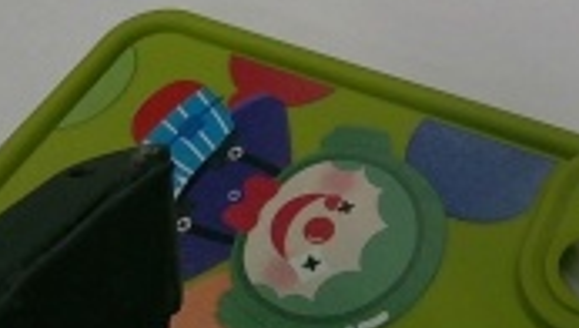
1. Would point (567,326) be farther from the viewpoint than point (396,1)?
Nope.
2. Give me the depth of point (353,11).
~188 mm.
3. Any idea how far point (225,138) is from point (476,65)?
~60 mm.
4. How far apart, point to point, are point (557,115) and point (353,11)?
~61 mm.
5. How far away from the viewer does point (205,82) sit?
~172 mm.
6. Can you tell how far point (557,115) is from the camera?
~155 mm.
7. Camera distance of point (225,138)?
~161 mm.
